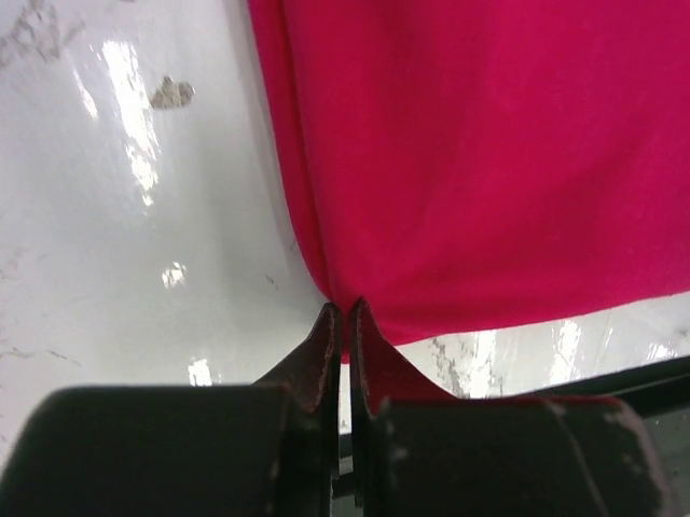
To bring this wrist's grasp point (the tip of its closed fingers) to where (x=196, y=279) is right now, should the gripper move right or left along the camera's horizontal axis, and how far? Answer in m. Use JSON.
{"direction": "left", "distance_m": 0.048}

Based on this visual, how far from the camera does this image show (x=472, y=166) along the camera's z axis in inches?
5.49

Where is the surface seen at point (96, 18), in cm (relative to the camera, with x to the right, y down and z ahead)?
(-6.1, -5.8, 9.9)

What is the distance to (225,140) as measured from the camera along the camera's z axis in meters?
0.119

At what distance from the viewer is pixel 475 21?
4.67 inches

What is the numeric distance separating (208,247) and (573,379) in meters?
0.182

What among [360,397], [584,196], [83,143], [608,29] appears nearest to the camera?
[360,397]

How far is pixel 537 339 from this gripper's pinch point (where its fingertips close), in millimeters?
94

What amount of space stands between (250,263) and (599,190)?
130 mm

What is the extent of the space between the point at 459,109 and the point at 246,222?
75 millimetres

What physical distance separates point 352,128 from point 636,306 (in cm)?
16.1

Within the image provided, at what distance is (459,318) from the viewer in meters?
0.164

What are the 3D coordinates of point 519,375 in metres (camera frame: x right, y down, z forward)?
(0.078, 0.053, 0.194)

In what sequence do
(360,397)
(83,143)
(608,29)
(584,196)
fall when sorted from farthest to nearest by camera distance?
(584,196) > (608,29) > (83,143) > (360,397)

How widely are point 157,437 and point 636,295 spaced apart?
0.204 meters

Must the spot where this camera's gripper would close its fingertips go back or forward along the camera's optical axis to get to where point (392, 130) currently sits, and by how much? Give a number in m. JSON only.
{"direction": "back", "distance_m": 0.020}

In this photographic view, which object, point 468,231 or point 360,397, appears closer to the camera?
point 360,397

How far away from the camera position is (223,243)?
0.132m

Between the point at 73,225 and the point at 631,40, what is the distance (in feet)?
0.595

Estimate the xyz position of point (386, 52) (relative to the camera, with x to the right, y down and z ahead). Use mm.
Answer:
(10, -59, 119)

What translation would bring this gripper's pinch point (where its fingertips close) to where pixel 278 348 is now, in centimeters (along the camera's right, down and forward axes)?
(-2.5, 1.4, 0.5)

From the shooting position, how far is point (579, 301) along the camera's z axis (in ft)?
0.574

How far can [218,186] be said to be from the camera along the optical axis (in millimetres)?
124

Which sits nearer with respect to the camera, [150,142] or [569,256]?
[150,142]

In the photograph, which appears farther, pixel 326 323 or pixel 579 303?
pixel 579 303

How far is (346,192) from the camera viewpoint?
131mm

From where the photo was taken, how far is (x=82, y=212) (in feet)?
0.385
